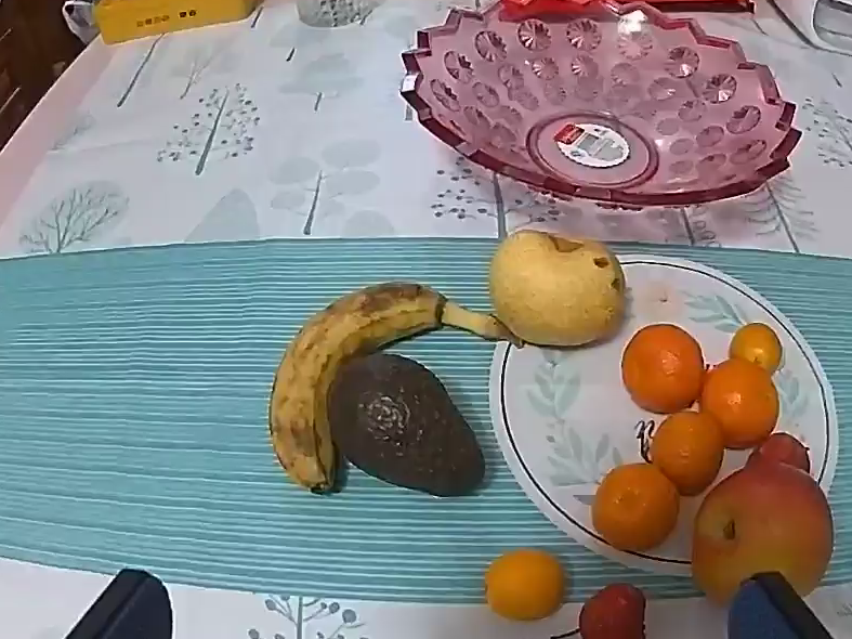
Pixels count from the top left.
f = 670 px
[request] width of the yellow pear? Round it.
[reply] 0.07m
[request] So how far away from us is the yellow pear in this picture? Round it.
[reply] 0.33m
[request] What's the distance to the small red fruit at (785, 443) from the camera position? Round it.
[reply] 0.30m
[request] Now find how far the small red fruit at (785, 443) is from the yellow pear at (556, 292). Round it.
[reply] 0.14m
